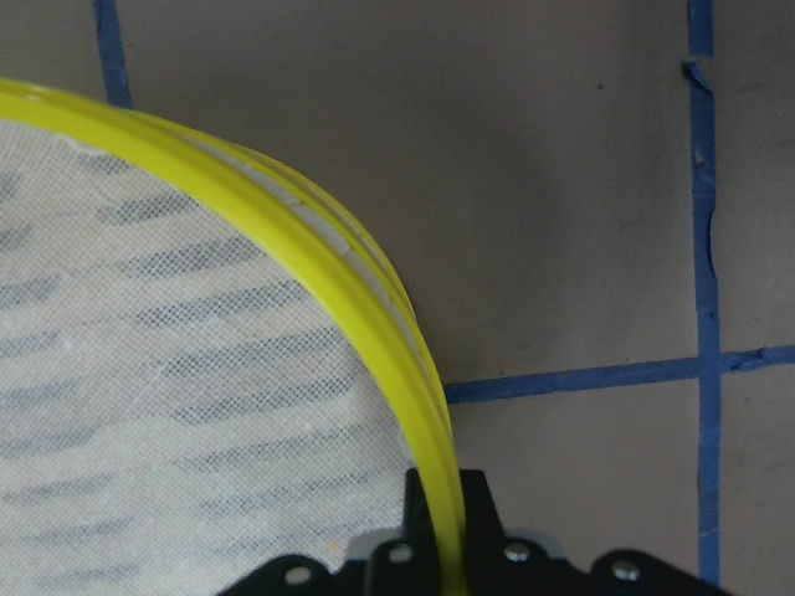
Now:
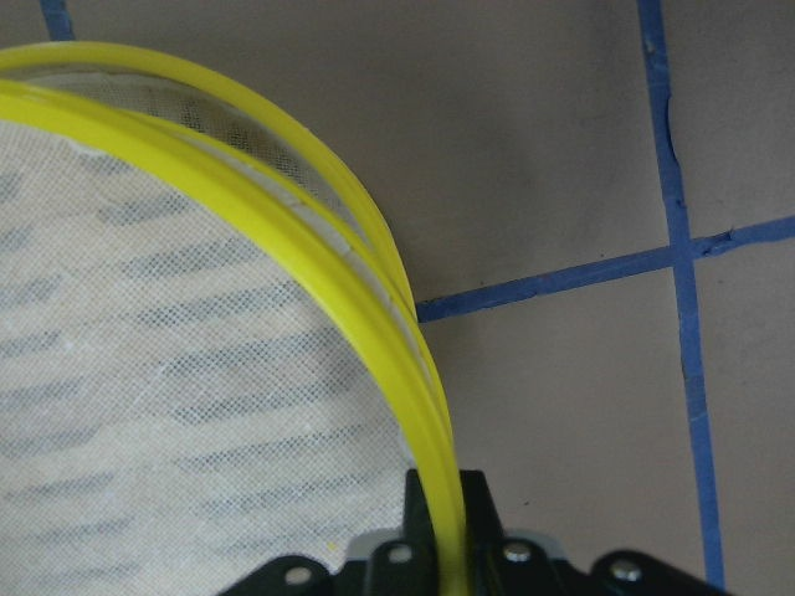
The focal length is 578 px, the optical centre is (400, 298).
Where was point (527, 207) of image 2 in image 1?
[555, 304]
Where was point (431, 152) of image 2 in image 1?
[465, 239]
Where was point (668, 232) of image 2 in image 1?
[698, 344]
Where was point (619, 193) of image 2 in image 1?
[651, 299]
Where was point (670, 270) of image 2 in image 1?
[695, 381]
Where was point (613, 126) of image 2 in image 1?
[652, 232]
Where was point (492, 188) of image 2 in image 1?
[522, 281]
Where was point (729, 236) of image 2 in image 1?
[760, 354]
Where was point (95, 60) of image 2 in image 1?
hidden
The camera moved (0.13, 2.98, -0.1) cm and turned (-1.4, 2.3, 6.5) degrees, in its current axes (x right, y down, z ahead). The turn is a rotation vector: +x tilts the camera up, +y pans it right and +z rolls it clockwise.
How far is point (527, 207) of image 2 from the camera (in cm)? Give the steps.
Match in image 1: (555, 304)
Lens distortion: small
Corrected for the turn = (555, 304) rotated by (1.4, -2.3, -6.5) degrees = (529, 274)
Parallax in y = 274 - 207 = 67 px
Pixels from centre = 274 - 298 = -24 px
Depth = (focal length * move down - pixels from centre * move ahead) / parallax = (578 * 2.98 - (-24) * (-0.1)) / 67 = (1722.44 - 2.4) / 67 = 1720.04 / 67 = 25.7 cm
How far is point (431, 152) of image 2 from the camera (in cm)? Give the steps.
Match in image 1: (465, 239)
Lens distortion: small
Corrected for the turn = (465, 239) rotated by (1.4, -2.3, -6.5) degrees = (434, 219)
Parallax in y = 219 - 152 = 67 px
Pixels from centre = 219 - 298 = -79 px
Depth = (focal length * move down - pixels from centre * move ahead) / parallax = (578 * 2.98 - (-79) * (-0.1)) / 67 = (1722.44 - 7.9) / 67 = 1714.54 / 67 = 25.6 cm
